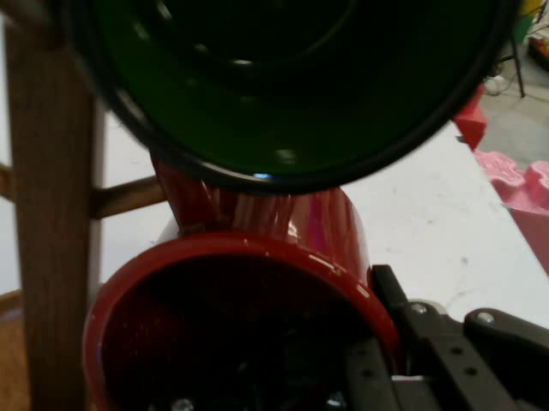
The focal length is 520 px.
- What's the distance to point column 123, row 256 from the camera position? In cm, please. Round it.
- 35 cm
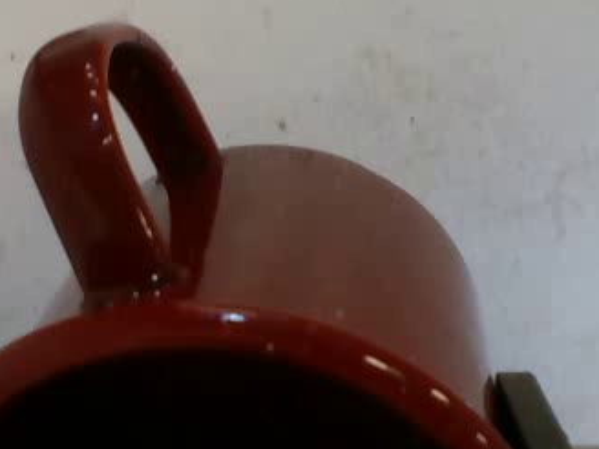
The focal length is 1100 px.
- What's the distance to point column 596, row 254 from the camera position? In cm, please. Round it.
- 28 cm
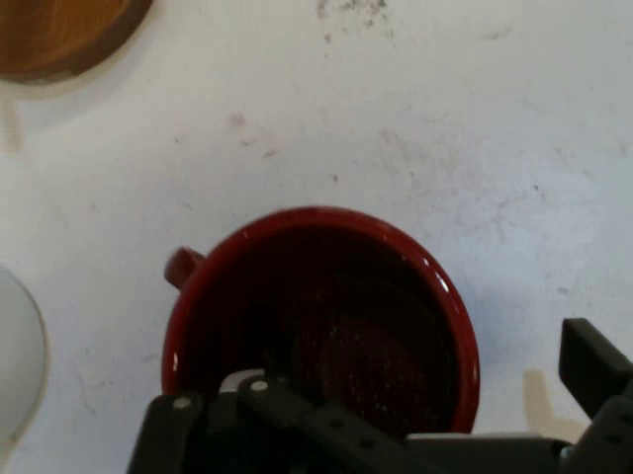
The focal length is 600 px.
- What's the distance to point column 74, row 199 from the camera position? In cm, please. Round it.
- 32 cm
